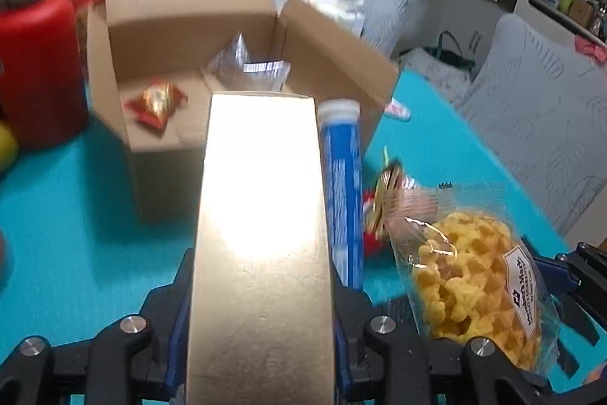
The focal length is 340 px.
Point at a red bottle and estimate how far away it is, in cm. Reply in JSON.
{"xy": [32, 42], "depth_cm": 24.8}
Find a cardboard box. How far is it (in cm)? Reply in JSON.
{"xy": [260, 353], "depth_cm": 7.2}
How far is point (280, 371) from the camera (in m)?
0.07
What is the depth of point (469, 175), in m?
0.38
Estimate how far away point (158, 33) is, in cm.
39.5
